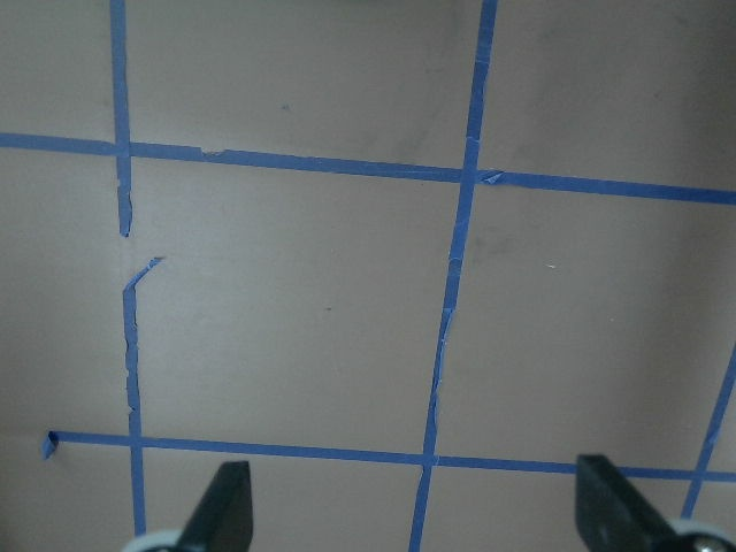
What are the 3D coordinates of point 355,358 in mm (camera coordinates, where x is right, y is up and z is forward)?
(-11, -63, 422)

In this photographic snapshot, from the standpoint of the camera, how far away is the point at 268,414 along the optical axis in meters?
0.436

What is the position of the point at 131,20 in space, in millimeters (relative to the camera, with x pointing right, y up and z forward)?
(-155, 168, 347)

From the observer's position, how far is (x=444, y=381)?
430 millimetres

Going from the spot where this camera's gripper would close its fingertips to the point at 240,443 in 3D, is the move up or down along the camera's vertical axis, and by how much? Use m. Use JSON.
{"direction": "down", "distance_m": 0.080}

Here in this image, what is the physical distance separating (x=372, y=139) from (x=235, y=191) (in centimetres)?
10.4

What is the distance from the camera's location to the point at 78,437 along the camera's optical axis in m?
0.439

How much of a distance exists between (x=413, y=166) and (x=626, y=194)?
157 mm

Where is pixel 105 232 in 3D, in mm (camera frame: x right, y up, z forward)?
(-192, 33, 388)

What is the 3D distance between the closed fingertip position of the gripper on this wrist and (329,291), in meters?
0.253

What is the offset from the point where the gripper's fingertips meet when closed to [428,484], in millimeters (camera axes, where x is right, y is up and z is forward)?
(38, -120, 298)

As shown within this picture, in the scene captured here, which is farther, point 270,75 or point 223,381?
point 223,381

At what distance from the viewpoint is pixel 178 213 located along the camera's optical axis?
38.5cm

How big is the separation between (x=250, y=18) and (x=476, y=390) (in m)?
0.320

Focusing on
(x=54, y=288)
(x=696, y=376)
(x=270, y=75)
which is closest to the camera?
(x=270, y=75)

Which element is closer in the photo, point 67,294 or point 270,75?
point 270,75

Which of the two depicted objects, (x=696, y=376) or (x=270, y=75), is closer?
(x=270, y=75)

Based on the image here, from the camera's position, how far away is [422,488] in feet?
1.509

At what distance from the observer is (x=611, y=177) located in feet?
1.259

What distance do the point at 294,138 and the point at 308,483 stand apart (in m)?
0.286

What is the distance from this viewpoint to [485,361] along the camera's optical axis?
0.425 metres

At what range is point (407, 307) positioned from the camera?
0.410 metres

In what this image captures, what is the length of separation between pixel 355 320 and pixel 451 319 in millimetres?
74

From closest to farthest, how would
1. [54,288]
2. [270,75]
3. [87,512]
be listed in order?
[270,75] < [54,288] < [87,512]

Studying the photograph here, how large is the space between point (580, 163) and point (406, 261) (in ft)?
0.465

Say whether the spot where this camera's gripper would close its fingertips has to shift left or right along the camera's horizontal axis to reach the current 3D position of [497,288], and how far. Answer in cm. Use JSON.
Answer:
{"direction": "right", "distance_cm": 8.5}

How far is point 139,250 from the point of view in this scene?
1.290 ft
